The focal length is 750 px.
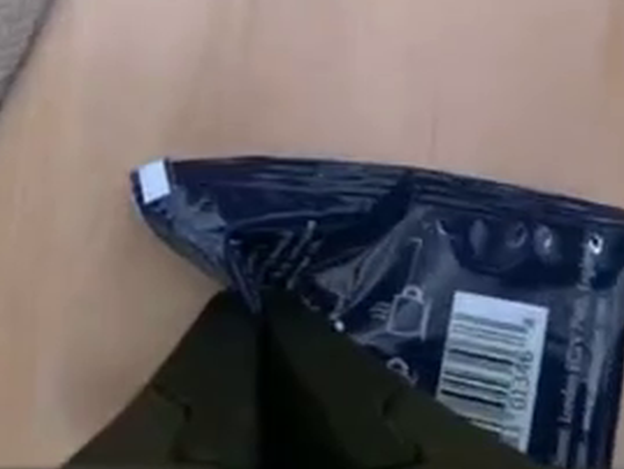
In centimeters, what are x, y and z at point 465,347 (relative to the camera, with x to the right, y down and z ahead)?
(2.0, 1.5, 10.7)

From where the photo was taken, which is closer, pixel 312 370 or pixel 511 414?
pixel 312 370

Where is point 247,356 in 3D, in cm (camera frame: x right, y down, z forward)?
(-0.7, 1.3, 8.4)

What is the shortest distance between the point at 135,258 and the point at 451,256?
1.70 inches

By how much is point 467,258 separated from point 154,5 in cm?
5.5

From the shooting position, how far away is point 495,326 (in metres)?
0.108

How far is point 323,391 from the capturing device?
0.075 meters

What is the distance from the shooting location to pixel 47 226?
0.327 feet

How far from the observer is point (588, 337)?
0.360 ft

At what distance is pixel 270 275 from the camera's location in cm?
10.2

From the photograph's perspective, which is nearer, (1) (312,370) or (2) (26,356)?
(1) (312,370)

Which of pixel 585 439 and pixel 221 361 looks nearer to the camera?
pixel 221 361

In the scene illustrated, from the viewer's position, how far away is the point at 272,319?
0.094m

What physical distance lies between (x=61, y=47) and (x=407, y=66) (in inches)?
1.94

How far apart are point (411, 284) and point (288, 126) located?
0.091 feet

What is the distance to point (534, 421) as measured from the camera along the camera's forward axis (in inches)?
4.29

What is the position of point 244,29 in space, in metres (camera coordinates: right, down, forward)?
(-0.010, -0.029, 0.104)

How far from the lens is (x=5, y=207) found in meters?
0.097

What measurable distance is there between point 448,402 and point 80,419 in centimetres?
5.1

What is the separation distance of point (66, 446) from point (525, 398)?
2.52 inches

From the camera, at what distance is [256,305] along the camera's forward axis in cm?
10.0
